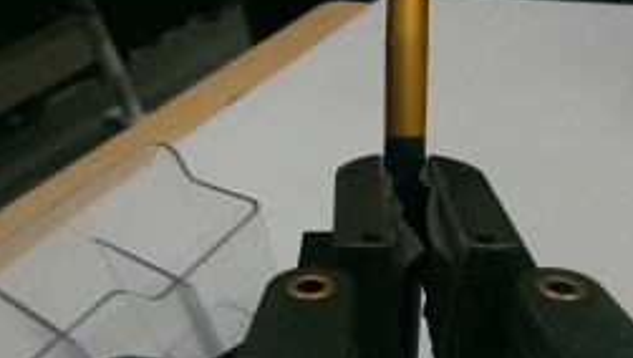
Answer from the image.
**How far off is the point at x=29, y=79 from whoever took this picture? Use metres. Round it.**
1.72

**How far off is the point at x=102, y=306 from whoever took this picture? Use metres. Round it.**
0.17

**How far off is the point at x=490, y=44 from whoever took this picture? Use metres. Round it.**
0.51

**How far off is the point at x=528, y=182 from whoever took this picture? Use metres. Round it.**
0.34

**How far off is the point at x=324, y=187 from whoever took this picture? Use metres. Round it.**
0.37

